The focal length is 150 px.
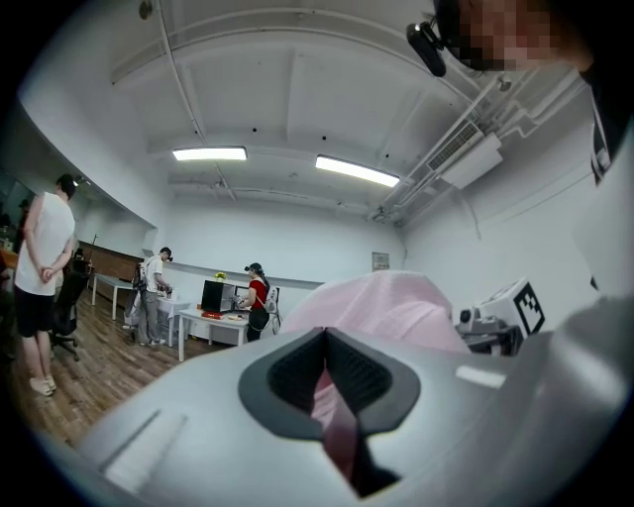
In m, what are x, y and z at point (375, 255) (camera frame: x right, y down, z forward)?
(1.162, 0.058, 2.940)

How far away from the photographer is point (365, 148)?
189.3 cm

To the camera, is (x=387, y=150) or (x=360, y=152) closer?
(x=387, y=150)

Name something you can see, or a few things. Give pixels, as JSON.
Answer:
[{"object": "cloth", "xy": [388, 304]}]

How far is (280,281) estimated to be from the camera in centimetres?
255.8

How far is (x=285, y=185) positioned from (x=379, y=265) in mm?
2391

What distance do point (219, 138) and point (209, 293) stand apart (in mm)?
2316

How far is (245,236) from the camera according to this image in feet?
8.508

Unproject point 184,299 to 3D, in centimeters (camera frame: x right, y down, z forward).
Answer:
(-247.5, 85.8, 213.9)

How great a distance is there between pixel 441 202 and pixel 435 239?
0.674 metres

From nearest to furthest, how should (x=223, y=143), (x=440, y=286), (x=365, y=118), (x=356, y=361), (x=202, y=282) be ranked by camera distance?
1. (x=356, y=361)
2. (x=365, y=118)
3. (x=223, y=143)
4. (x=440, y=286)
5. (x=202, y=282)

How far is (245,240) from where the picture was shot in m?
2.578

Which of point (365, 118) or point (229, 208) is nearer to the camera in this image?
point (365, 118)

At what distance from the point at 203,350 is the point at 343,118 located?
3.869 meters

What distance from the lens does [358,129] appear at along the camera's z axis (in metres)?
1.627

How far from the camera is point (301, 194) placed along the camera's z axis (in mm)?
2539

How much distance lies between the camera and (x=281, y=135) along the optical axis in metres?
1.765

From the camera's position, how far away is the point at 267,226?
106.84 inches
